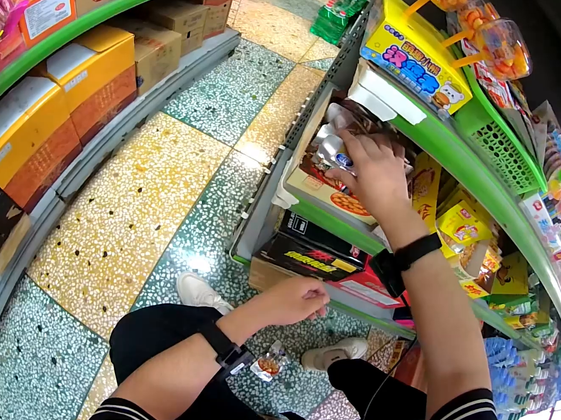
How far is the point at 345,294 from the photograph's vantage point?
2.476 feet

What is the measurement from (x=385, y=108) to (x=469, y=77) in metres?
0.117

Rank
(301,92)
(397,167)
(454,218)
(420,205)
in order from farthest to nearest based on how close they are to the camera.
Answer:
(301,92) > (420,205) > (454,218) > (397,167)

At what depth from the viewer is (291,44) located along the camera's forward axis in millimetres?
1422

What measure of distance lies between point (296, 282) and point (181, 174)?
0.687 meters

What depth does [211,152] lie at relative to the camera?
0.959 m

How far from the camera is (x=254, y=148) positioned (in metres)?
1.034

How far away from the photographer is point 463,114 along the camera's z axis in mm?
221

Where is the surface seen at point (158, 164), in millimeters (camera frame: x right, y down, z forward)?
(-442, -167, 866)

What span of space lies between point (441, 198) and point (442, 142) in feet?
0.674

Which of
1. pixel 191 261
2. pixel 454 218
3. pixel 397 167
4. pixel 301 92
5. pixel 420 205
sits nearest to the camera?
pixel 397 167

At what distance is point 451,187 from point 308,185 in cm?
27.3

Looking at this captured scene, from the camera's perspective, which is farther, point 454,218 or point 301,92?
point 301,92

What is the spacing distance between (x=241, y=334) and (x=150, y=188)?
2.290ft

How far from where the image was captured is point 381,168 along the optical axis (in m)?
0.330

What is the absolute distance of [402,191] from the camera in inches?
13.11

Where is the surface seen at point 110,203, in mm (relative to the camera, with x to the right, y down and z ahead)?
(-576, -21, 751)

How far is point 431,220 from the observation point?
426mm

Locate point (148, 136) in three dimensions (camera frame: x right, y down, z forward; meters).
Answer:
(-0.507, -0.285, 0.888)

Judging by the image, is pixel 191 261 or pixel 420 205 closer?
pixel 420 205

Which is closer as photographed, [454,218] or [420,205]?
[454,218]

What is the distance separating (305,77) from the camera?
4.331 feet

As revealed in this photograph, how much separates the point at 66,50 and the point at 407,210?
88.9 centimetres
